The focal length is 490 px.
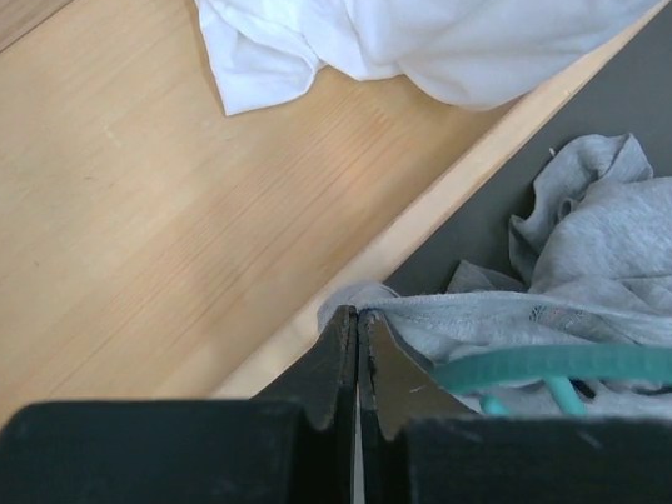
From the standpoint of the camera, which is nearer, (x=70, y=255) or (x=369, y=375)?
(x=369, y=375)

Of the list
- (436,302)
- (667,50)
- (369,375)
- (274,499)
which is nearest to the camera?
(274,499)

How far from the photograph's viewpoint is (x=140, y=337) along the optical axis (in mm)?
249

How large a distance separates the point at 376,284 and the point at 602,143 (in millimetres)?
176

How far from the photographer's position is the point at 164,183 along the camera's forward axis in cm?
25.9

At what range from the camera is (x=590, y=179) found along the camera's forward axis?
11.17 inches

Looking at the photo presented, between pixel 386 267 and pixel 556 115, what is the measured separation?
159mm

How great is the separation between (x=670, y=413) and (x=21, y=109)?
348 mm

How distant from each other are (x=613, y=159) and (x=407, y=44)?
0.150 metres

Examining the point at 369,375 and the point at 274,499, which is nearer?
the point at 274,499

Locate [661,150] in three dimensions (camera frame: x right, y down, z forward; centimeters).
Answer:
(20.1, -6.3, 29.2)

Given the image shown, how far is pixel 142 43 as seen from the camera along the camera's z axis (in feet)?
0.874

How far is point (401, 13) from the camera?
0.702 ft

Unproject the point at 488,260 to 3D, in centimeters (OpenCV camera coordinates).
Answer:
(8.7, 0.5, 27.4)

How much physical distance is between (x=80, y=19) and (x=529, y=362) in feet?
0.912

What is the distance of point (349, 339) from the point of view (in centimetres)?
11.3

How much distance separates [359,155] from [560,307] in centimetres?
13.3

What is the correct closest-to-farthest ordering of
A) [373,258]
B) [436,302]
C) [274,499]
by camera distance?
[274,499] → [436,302] → [373,258]

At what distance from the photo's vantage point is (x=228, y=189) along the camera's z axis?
0.858 feet

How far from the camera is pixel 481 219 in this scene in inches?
10.90

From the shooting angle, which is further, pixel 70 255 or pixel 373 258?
pixel 70 255

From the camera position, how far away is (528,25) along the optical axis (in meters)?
0.164

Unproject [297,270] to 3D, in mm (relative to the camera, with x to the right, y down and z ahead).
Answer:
(-20, 10, 260)
